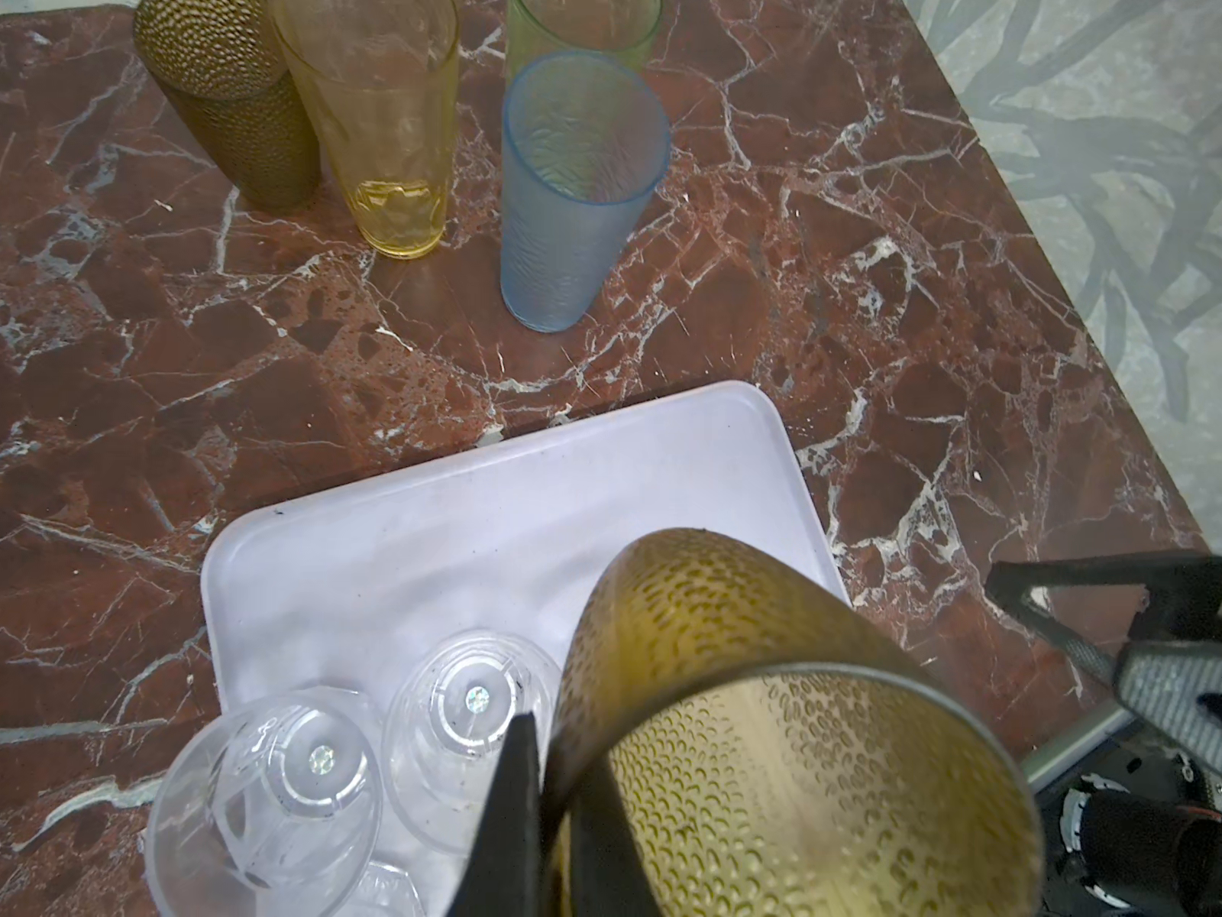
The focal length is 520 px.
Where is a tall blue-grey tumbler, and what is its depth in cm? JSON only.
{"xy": [604, 112], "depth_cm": 26.1}
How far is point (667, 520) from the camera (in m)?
0.354
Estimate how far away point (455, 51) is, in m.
0.244
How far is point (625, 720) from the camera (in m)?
0.069
